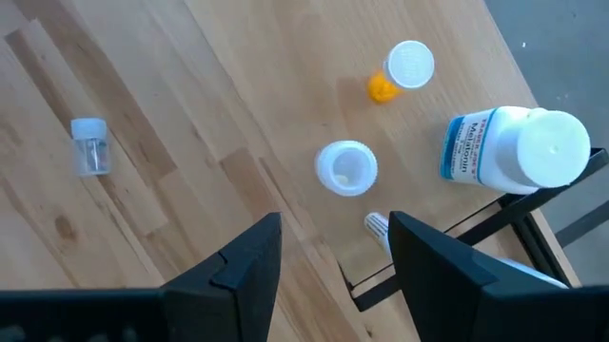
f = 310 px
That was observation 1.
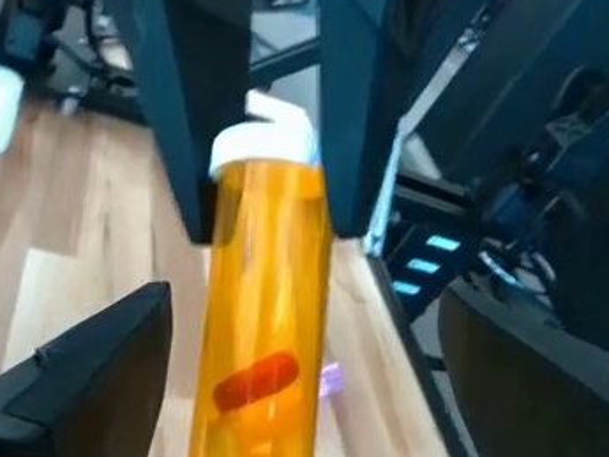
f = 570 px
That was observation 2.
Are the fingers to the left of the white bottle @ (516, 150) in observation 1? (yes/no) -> Yes
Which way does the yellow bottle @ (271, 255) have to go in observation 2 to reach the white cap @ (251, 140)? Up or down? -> Up
